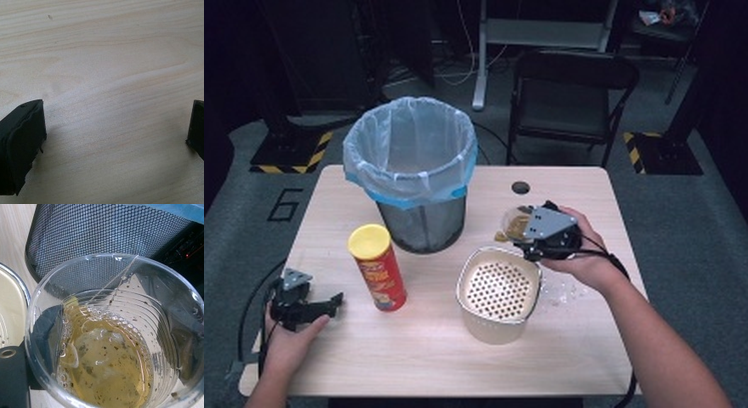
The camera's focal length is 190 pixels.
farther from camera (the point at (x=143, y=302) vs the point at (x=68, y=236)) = point at (x=68, y=236)
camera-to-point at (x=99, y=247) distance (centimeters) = 24.1
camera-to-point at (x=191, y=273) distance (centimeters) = 176.1
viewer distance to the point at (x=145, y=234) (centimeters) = 22.5
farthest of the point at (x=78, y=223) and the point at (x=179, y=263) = point at (x=179, y=263)
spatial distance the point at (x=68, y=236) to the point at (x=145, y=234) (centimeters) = 9.8
